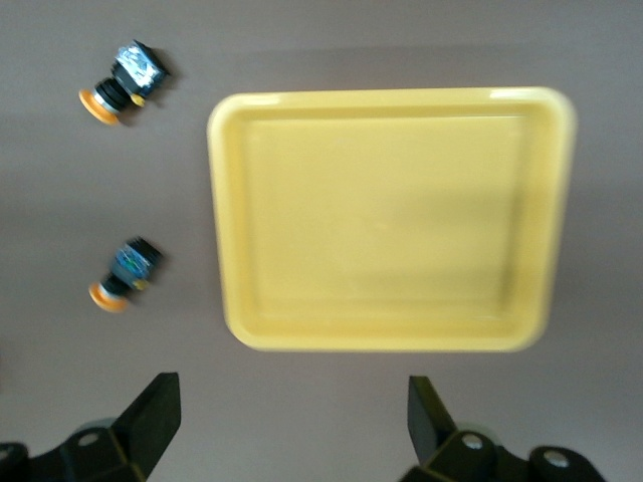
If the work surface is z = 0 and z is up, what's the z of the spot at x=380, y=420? about 0.000 meters
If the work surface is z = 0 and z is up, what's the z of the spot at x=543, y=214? about 0.018 meters
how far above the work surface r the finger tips about 0.263 meters
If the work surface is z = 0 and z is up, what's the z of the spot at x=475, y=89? about 0.022 meters
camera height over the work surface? about 0.403 meters
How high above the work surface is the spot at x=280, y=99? about 0.029 meters
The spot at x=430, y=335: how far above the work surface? about 0.020 meters
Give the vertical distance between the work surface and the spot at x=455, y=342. about 0.026 meters
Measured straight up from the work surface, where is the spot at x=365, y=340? about 0.026 meters
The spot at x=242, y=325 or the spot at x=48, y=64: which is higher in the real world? the spot at x=242, y=325
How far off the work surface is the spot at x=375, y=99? about 0.028 meters
